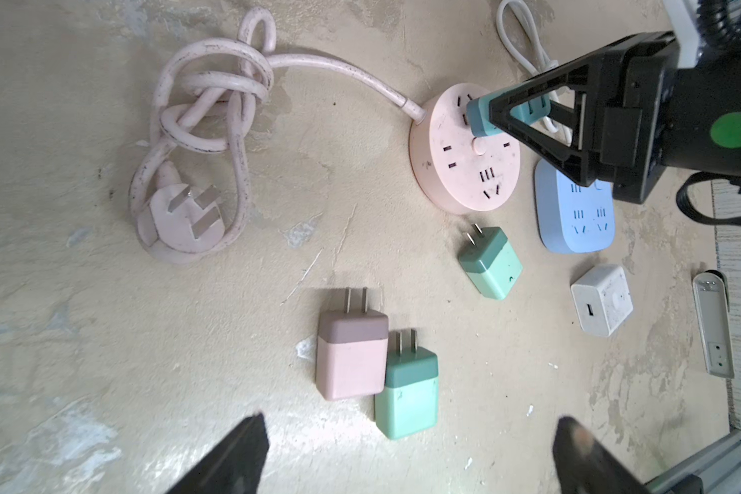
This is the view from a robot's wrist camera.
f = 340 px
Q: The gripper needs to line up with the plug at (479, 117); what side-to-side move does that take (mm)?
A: 54 mm to the right.
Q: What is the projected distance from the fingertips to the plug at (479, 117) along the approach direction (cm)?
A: 18.8 cm.
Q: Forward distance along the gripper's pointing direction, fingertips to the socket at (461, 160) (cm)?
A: 19.1 cm.
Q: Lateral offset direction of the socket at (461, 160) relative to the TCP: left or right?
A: Right.
